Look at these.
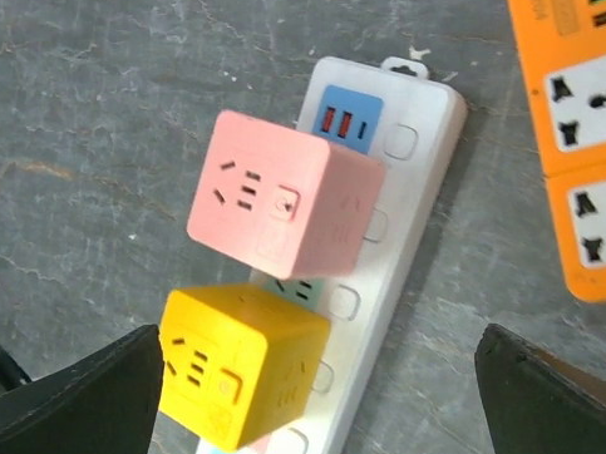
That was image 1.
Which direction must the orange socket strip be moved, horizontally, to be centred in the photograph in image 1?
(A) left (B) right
A
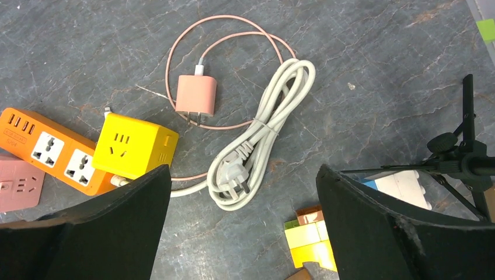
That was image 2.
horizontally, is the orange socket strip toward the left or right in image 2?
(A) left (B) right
A
